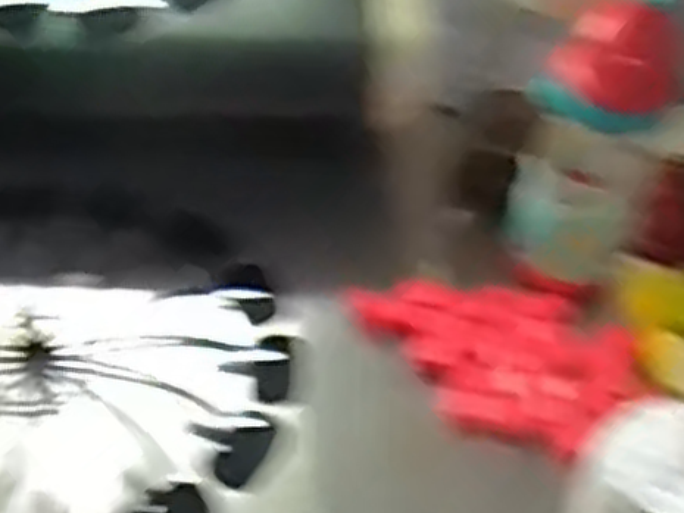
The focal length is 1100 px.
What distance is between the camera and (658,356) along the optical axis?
2.282 ft

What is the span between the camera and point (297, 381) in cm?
70.2

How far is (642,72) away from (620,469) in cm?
22.7

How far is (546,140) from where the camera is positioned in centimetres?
74.9

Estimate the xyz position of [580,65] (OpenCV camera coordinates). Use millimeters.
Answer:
(139, -113, 674)

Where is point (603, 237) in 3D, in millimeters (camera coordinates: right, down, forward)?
(173, -12, 763)

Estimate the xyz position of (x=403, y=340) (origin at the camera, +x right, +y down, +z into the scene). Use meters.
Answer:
(0.038, 0.055, 0.718)

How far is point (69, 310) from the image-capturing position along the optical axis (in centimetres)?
72.0

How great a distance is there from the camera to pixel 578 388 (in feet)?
2.27

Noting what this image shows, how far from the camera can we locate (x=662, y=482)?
23.26 inches

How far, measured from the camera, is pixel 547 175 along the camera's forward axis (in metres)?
0.76

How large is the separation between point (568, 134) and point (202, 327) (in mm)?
272

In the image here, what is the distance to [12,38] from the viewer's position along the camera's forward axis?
76.2 centimetres

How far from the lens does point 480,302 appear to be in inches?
29.48
